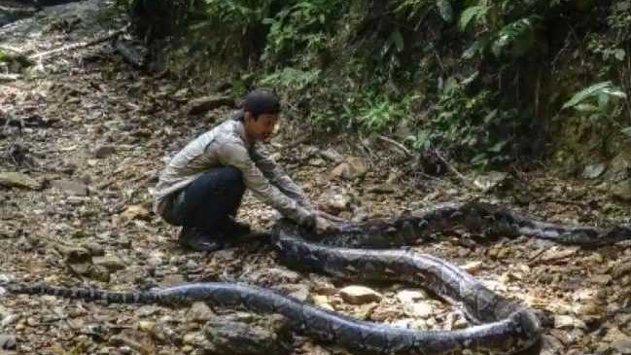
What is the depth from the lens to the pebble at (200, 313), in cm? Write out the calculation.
Edges: (185, 314), (215, 314)
Physical span across the line of sight ≈ 19.7 cm
Apparent span = 215 - 185 = 30 px
Focal length ≈ 790 px
Distance from the camera = focal length * physical span / apparent span = 790 * 19.7 / 30 = 518.8 cm
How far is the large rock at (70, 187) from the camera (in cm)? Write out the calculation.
Edges: (51, 184), (88, 190)
Physical span across the line of sight ≈ 39.9 cm
Apparent span = sqrt((88 - 51)^2 + (190 - 184)^2) = 37 px
Distance from the camera = focal length * physical span / apparent span = 790 * 39.9 / 37 = 851.9 cm
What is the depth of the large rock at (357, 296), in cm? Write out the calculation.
Edges: (339, 294), (380, 294)
Physical span across the line of sight ≈ 30.5 cm
Apparent span = 380 - 339 = 41 px
Distance from the camera = focal length * physical span / apparent span = 790 * 30.5 / 41 = 587.7 cm
